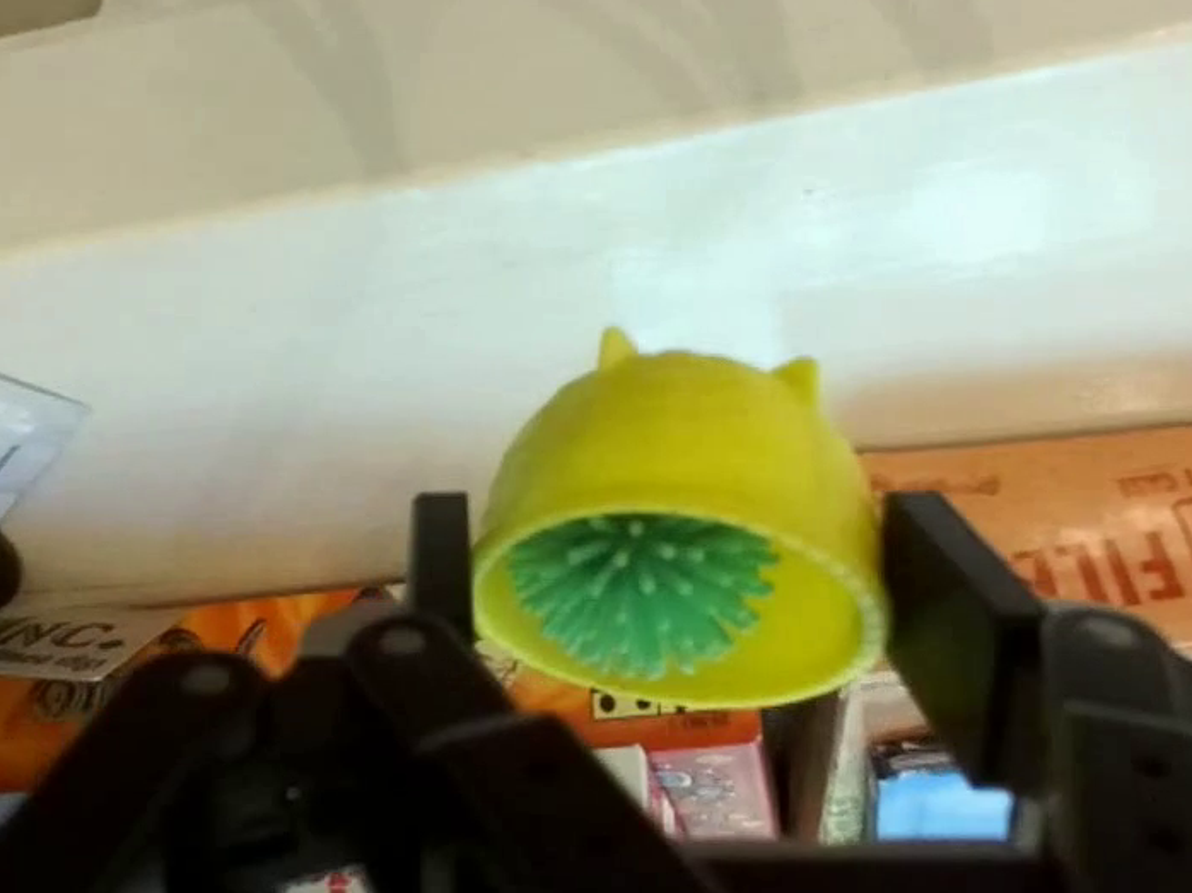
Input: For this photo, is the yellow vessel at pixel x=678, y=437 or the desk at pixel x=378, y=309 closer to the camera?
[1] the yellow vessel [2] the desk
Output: [1] the yellow vessel
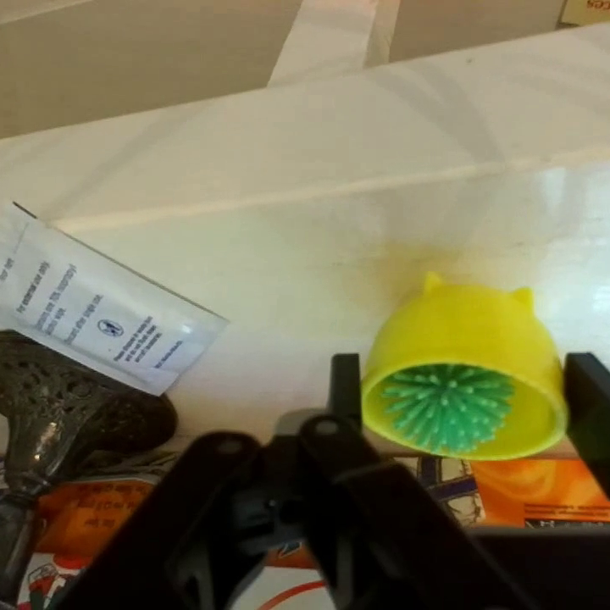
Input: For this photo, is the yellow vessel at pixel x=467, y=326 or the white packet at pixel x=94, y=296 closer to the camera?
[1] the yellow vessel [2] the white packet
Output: [1] the yellow vessel
